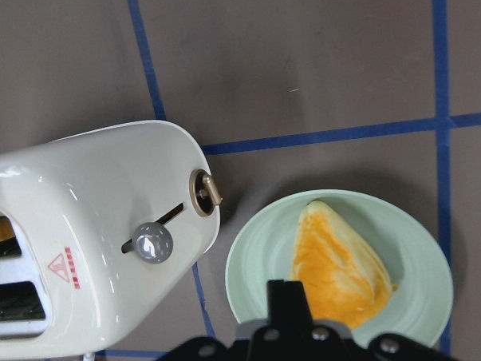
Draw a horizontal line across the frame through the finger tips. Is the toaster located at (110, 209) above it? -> yes
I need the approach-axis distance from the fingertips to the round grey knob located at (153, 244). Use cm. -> 4.8 cm
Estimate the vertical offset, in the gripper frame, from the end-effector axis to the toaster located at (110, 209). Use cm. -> up: 3.0 cm
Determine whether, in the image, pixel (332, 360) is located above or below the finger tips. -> below
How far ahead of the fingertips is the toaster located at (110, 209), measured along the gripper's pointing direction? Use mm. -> 50 mm
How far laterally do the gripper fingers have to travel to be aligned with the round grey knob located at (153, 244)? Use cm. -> left: 6.9 cm
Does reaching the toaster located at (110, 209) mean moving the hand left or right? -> left
